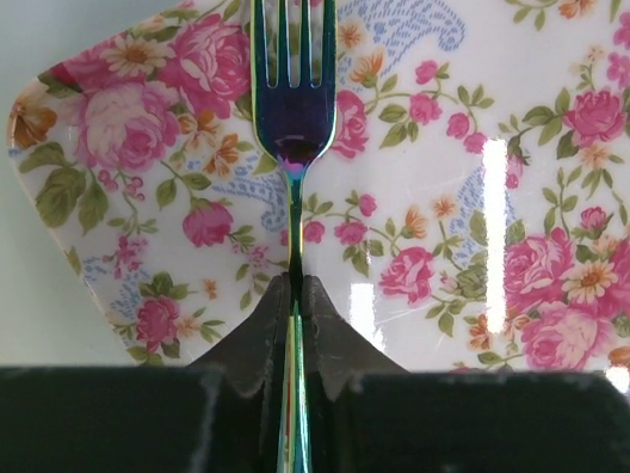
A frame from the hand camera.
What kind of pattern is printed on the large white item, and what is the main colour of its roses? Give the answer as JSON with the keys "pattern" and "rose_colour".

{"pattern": "floral", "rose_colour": "pink"}

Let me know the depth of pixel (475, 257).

6.0 inches

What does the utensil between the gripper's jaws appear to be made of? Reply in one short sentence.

It appears to be made of shiny metal.

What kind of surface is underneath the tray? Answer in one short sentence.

The tray is on a plain, pale surface.

